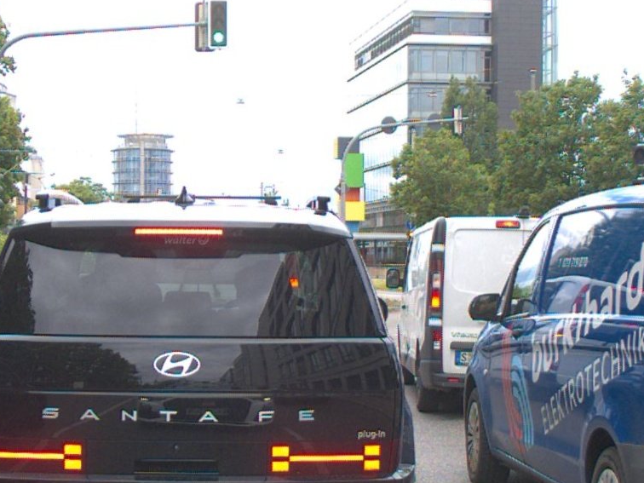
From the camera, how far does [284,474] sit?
4915 mm

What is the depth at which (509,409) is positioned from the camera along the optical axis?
8.73m

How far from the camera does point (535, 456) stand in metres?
8.26

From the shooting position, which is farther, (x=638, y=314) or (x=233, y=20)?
(x=233, y=20)

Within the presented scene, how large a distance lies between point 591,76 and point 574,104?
150cm

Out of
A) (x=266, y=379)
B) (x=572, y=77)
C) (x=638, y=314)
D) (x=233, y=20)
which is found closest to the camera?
(x=266, y=379)

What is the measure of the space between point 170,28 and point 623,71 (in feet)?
124

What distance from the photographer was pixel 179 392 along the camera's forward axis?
4.82 metres

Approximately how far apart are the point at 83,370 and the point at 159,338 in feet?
0.95

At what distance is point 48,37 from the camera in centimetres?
2840

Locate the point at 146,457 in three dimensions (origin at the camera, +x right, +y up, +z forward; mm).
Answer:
(-626, -729, 4842)

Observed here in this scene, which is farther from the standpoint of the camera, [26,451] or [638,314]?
[638,314]

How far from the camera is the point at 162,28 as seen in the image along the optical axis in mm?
28175

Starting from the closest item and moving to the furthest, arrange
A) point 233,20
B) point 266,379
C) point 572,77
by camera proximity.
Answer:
point 266,379
point 233,20
point 572,77

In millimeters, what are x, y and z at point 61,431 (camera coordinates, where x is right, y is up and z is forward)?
(-911, -634, 4760)

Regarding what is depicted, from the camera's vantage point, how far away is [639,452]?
620 cm

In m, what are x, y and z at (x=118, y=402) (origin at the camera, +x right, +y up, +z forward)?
(-0.72, -0.54, 4.84)

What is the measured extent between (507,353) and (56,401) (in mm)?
4648

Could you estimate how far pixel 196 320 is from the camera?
16.0ft

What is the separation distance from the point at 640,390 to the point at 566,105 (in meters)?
61.7

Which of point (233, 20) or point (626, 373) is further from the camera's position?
point (233, 20)

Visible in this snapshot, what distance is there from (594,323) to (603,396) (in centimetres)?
41

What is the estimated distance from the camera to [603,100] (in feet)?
219
